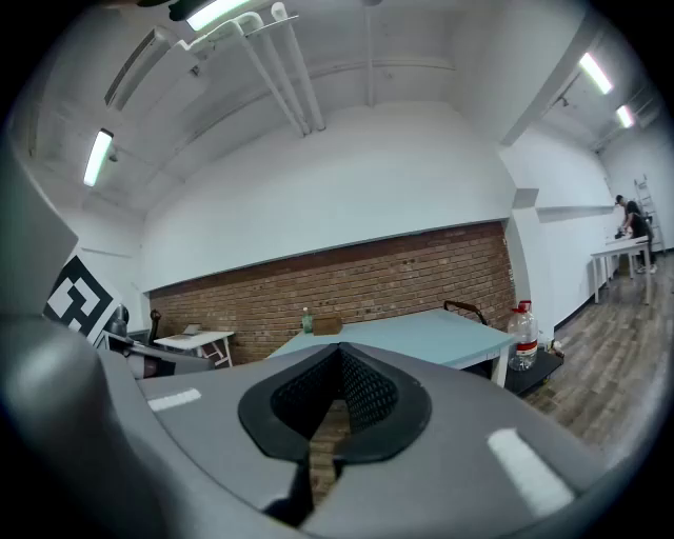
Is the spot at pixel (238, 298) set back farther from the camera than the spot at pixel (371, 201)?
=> Yep
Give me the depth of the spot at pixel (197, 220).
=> Approximately 1.59 m
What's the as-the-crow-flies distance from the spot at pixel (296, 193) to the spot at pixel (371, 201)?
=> Approximately 0.68 m
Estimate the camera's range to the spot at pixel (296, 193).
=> Approximately 1.35 m
